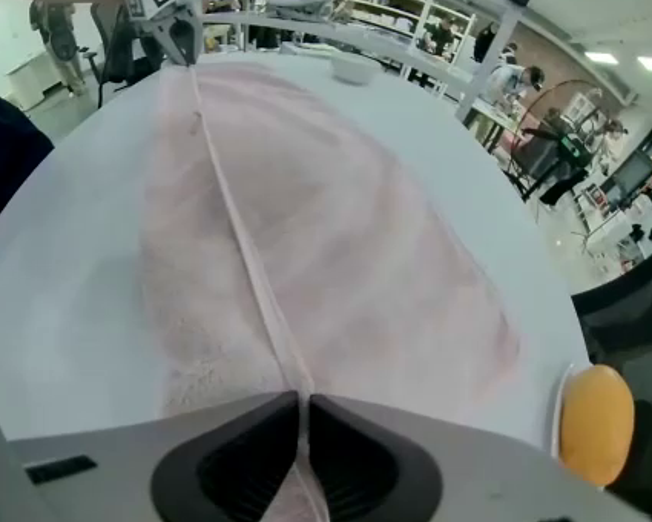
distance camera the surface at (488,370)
The camera is separated from the surface at (488,370) by 0.14 m.
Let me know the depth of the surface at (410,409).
Looking through the camera, the surface at (410,409) is about 0.12 m away.
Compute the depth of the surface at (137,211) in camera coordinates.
The camera is separated from the surface at (137,211) by 0.15 m.
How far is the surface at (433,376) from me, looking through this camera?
The image puts the surface at (433,376) at a depth of 0.13 m.
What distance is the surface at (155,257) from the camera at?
The camera sees the surface at (155,257) at a depth of 0.13 m.
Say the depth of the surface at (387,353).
In this image, the depth of the surface at (387,353) is roughly 0.14 m.
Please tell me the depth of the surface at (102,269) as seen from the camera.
The surface at (102,269) lies at roughly 0.12 m from the camera.
